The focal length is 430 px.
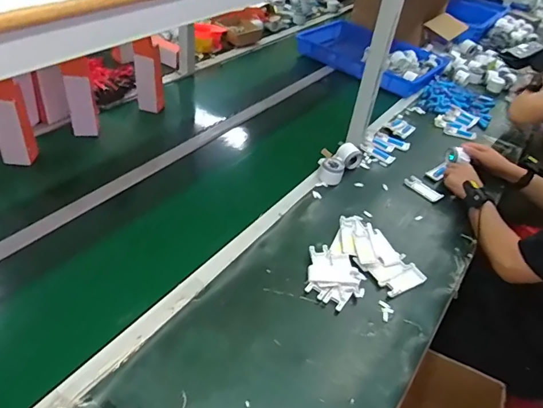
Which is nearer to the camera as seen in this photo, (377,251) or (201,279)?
(201,279)

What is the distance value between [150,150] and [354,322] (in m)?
0.745

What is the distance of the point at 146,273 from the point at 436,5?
1770 mm

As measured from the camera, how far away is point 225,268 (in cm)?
87.2

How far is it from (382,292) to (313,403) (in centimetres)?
29.1

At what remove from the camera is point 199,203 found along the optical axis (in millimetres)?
959

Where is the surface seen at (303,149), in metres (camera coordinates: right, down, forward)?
(0.091, -0.157, 1.238)

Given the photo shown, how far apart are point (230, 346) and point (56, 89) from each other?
85.1 cm

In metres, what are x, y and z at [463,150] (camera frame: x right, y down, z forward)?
(0.549, -0.151, 1.231)

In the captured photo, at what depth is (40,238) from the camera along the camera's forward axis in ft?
2.925

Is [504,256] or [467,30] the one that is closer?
[504,256]

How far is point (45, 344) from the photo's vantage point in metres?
0.731

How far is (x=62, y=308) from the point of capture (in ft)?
2.520

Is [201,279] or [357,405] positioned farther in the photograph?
[201,279]

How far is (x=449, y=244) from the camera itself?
1.005m

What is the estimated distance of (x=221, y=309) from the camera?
2.649ft

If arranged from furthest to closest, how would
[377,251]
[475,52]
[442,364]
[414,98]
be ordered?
[475,52] > [414,98] > [442,364] > [377,251]

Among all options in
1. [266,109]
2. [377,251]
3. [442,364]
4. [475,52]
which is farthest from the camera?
[475,52]

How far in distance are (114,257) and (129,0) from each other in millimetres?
504

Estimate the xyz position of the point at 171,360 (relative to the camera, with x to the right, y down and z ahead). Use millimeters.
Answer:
(-168, 262, 724)

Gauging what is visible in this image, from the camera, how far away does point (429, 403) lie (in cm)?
124.9

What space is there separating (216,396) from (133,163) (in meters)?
0.703

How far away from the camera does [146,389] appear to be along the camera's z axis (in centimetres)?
67.9
